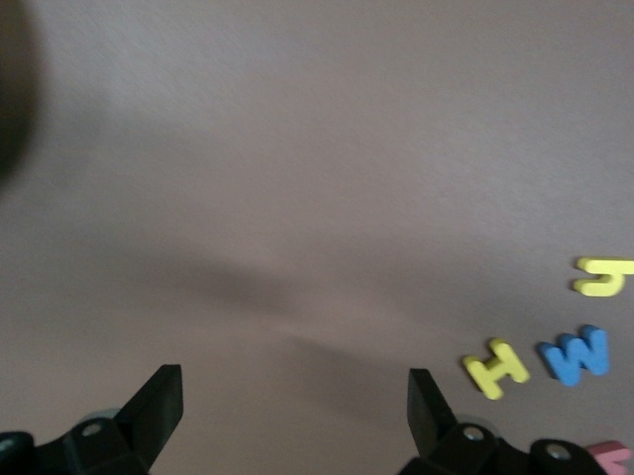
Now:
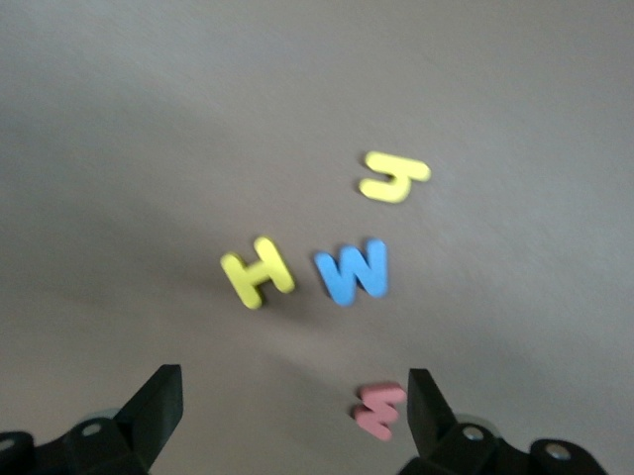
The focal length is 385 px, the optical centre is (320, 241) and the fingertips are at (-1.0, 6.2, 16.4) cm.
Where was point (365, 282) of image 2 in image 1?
[588, 365]
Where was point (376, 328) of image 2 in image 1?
[599, 399]
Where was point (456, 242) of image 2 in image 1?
out of view
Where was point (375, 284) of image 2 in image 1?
[598, 365]
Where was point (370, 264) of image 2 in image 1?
[593, 350]
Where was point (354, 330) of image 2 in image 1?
[578, 403]
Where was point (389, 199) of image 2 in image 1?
[605, 294]
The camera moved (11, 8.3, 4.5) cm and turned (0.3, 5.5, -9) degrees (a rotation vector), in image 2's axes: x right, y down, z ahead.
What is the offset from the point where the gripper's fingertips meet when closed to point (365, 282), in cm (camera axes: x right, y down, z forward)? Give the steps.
Match in image 1: (588, 365)
Lens distortion: small
With the camera's turn undone = (588, 365) rotated by (-0.3, -5.5, 9) degrees = (516, 396)
Parallax in x = 516 − 365 = 151 px
Pixels from centre = 516 − 320 = 196 px
Depth = (focal length × move right − pixels from centre × move ahead) ÷ parallax = (385 × 11 − 196 × 4.5) ÷ 151 = (4235 − 882) ÷ 151 = 3353 ÷ 151 = 22.2 cm
Right of the camera = (x − centre x) × depth ÷ focal length = (365 − 320) × 22.2 ÷ 385 = 2.6 cm
Down from the camera = (y − centre y) × depth ÷ focal length = (282 − 241) × 22.2 ÷ 385 = 2.4 cm
From the fingertips = (right, down, depth) − fingertips = (2.6, 2.4, 22.2) − (-1.0, 6.2, 16.4) = (3.6, -3.8, 5.8) cm
Would the fingertips close on that exact spot? no
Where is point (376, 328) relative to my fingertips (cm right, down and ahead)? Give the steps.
Match in image 1: (599, 399)
Lens distortion: small
With the camera's turn undone = (599, 399) rotated by (-0.3, -5.5, 9) degrees = (521, 429)
Parallax in x = 521 − 376 = 145 px
Pixels from centre = 521 − 320 = 201 px
Depth = (focal length × move right − pixels from centre × move ahead) ÷ parallax = (385 × 11 − 201 × 4.5) ÷ 145 = (4235 − 904.5) ÷ 145 = 3330.5 ÷ 145 = 23.0 cm
Right of the camera = (x − centre x) × depth ÷ focal length = (376 − 320) × 23.0 ÷ 385 = 3.3 cm
Down from the camera = (y − centre y) × depth ÷ focal length = (328 − 241) × 23.0 ÷ 385 = 5.2 cm
From the fingertips = (right, down, depth) − fingertips = (3.3, 5.2, 23.0) − (-1.0, 6.2, 16.4) = (4.3, -1.0, 6.6) cm
Would the fingertips close on that exact spot? no
